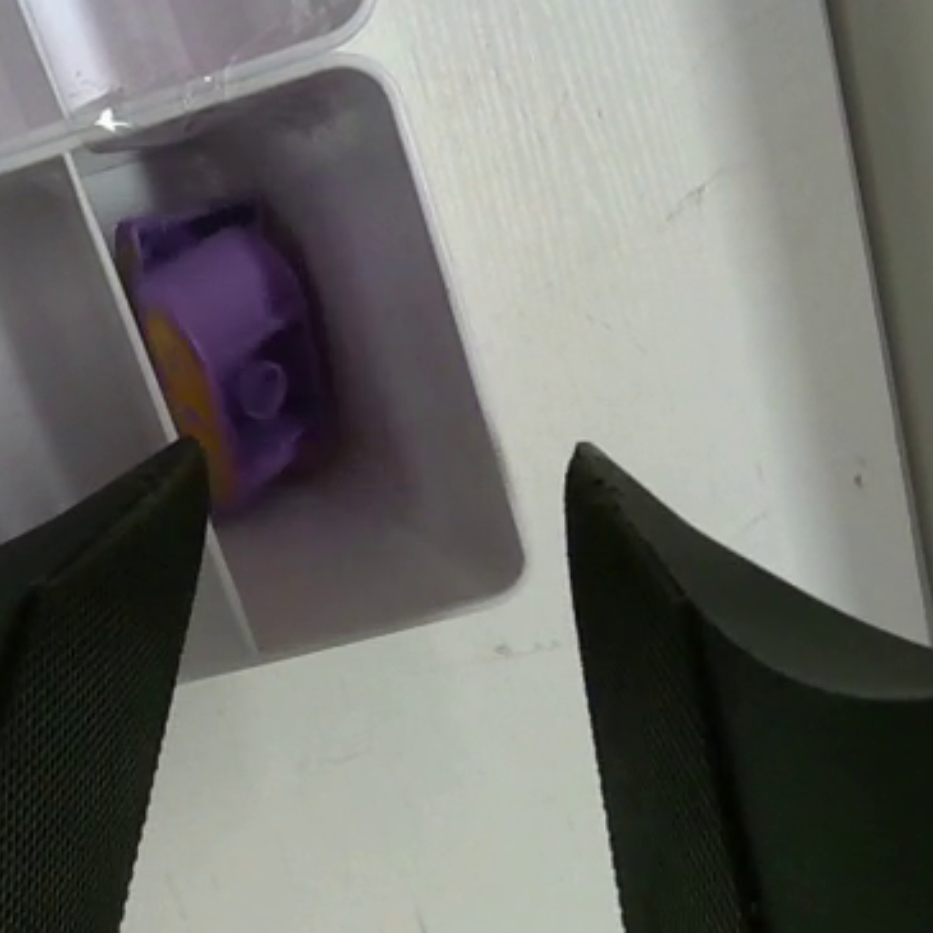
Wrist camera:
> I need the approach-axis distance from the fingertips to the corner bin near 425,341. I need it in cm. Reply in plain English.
To be level with the corner bin near 425,341, the gripper must still advance 3.2 cm.
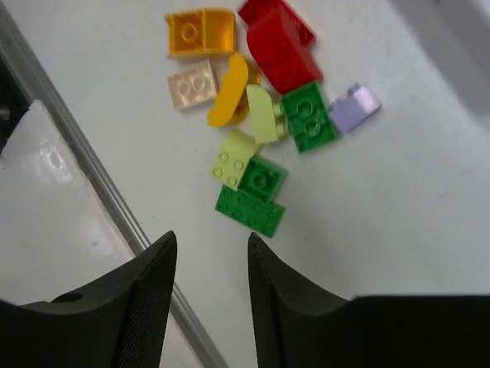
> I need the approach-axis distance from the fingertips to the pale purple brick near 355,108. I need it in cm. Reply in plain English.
To be level with the pale purple brick near 355,108, the gripper must still advance 11.7 cm.
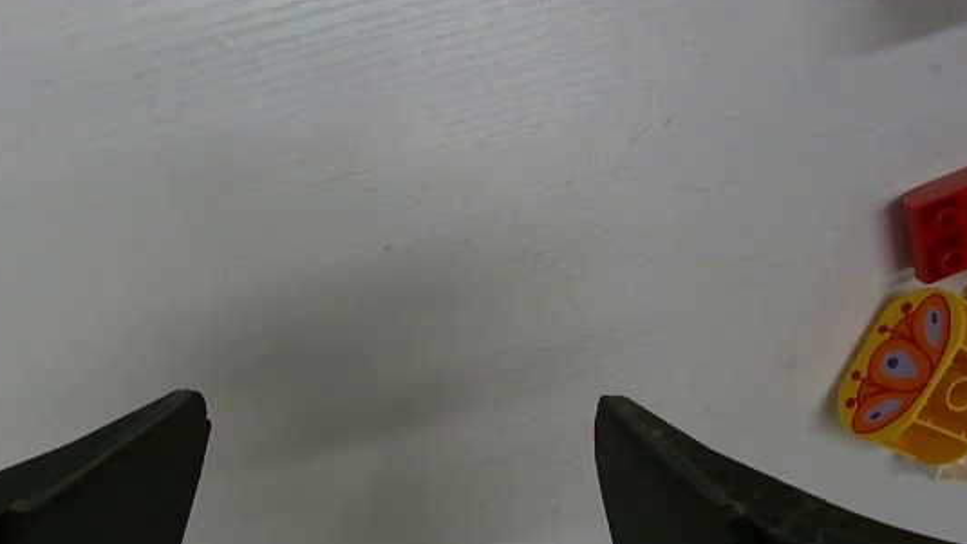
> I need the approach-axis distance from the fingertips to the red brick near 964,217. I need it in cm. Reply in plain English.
To be level with the red brick near 964,217, the gripper must still advance 11.6 cm.
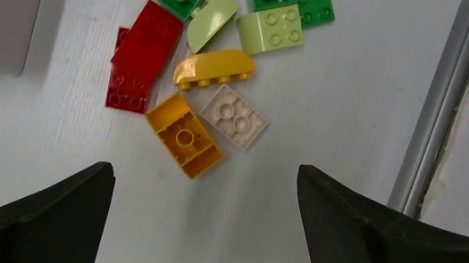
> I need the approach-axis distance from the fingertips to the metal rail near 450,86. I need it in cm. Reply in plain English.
To be level with the metal rail near 450,86, the gripper must still advance 14.9 cm.
